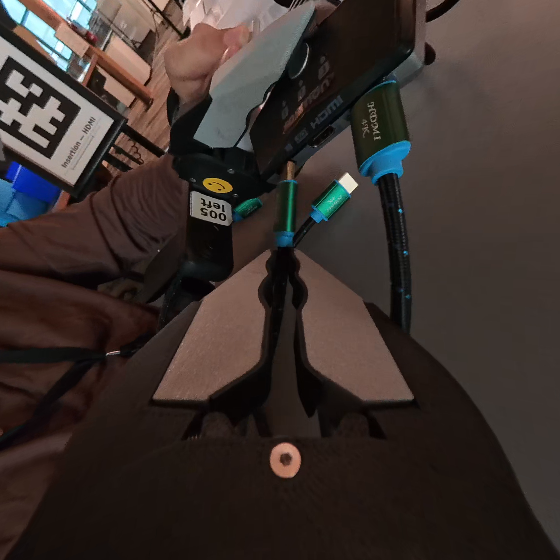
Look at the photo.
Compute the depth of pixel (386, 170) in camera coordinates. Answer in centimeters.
~9.4 centimeters
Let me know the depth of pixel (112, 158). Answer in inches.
~30.3 inches
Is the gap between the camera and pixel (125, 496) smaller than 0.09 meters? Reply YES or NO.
YES
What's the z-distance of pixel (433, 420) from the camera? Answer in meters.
~0.060 meters
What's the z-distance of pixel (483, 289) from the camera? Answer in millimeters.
~144 millimeters
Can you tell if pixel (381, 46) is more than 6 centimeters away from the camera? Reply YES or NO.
YES
